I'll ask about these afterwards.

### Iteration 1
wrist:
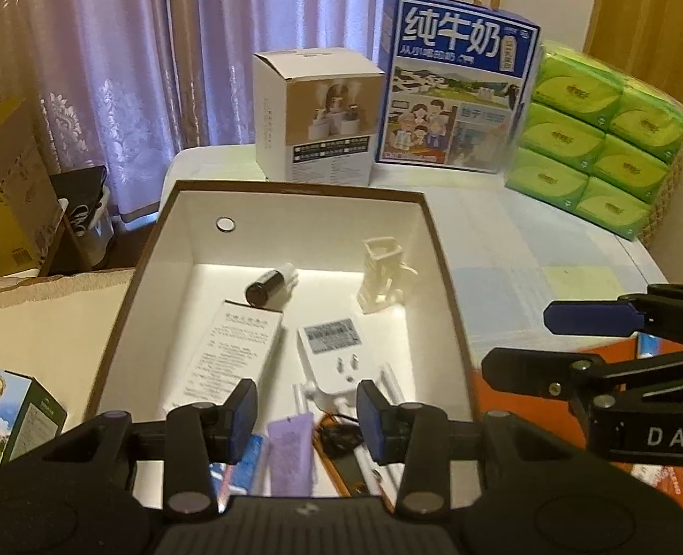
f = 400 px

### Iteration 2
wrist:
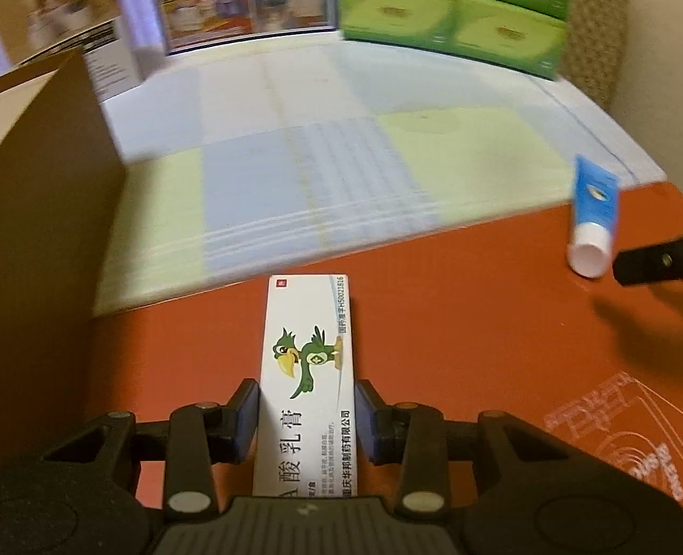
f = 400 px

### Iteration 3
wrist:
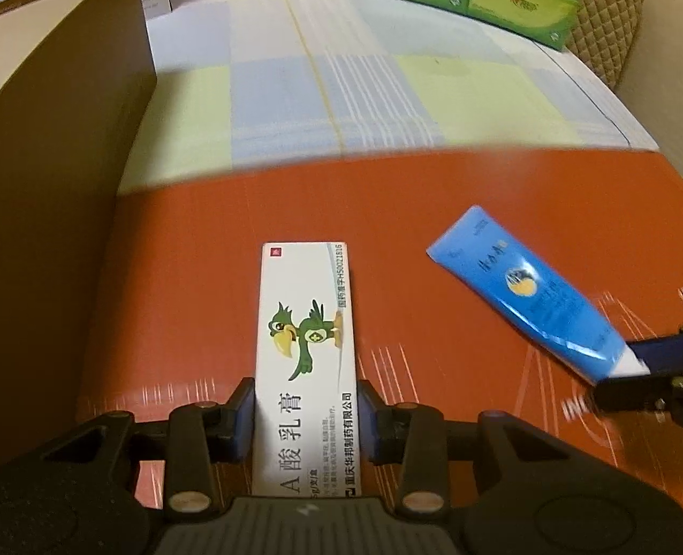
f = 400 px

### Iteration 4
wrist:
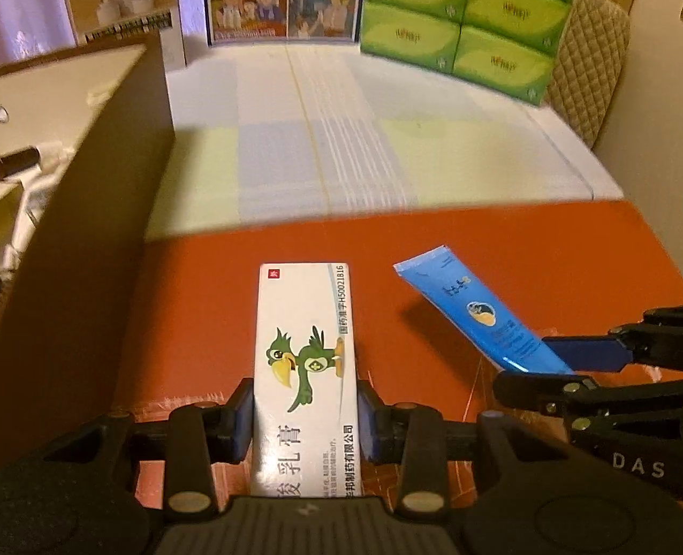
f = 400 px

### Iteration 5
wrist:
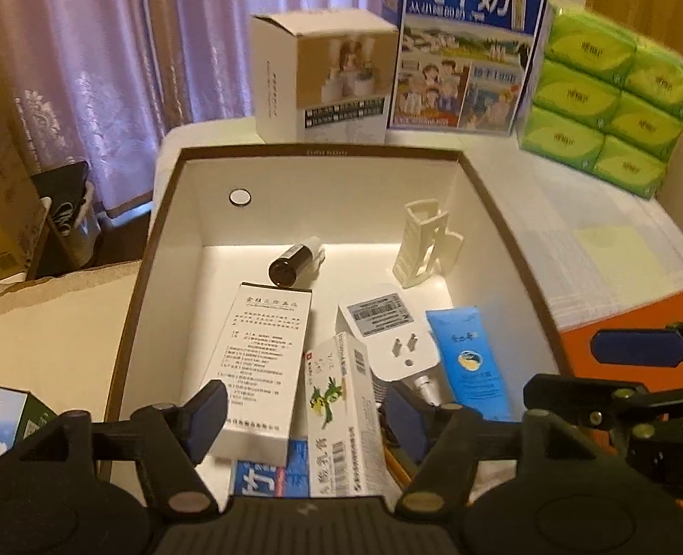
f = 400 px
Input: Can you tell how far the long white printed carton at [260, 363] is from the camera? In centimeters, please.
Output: 24.6
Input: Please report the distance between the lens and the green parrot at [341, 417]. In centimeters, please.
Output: 23.1
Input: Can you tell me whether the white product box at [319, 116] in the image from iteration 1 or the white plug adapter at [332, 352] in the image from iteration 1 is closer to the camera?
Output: white plug adapter
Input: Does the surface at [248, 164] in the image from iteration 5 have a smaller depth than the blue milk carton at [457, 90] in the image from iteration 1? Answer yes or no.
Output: yes
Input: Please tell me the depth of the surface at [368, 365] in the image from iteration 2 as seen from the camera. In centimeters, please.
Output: 19.5
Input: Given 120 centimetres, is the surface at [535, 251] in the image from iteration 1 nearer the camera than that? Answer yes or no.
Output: yes
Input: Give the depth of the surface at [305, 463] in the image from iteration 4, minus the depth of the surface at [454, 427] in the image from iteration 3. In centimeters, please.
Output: 2.7
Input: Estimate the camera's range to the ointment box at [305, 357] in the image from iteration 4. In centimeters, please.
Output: 14.4
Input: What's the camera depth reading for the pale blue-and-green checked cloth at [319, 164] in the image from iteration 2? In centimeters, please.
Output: 28.3
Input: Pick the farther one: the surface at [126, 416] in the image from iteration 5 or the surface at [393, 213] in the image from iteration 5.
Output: surface at [393, 213] in the image from iteration 5
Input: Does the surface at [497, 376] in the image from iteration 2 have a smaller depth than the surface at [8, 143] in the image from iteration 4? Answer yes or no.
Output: yes
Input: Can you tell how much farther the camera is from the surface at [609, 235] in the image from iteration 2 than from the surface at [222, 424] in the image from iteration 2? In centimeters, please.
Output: 12.2
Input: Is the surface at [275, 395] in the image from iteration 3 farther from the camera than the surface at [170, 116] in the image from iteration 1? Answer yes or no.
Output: no
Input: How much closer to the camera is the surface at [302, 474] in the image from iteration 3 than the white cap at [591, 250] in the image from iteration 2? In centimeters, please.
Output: 9.0
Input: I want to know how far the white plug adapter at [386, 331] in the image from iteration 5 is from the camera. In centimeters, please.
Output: 30.1
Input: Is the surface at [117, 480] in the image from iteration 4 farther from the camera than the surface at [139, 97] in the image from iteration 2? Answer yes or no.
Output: no
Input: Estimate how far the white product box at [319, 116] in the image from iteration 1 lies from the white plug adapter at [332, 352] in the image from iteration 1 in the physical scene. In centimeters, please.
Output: 28.6
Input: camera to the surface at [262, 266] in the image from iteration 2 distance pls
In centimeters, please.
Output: 22.9
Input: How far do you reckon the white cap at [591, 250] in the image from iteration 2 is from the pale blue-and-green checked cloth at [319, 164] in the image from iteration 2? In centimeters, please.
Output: 19.6
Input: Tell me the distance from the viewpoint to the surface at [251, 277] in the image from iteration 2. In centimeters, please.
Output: 22.5
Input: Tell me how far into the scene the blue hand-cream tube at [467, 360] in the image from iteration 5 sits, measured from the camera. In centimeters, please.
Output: 27.8
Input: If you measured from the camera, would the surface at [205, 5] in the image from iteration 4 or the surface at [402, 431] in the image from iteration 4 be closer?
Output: surface at [402, 431] in the image from iteration 4
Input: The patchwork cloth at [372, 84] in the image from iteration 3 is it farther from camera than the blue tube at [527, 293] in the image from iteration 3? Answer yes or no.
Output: yes
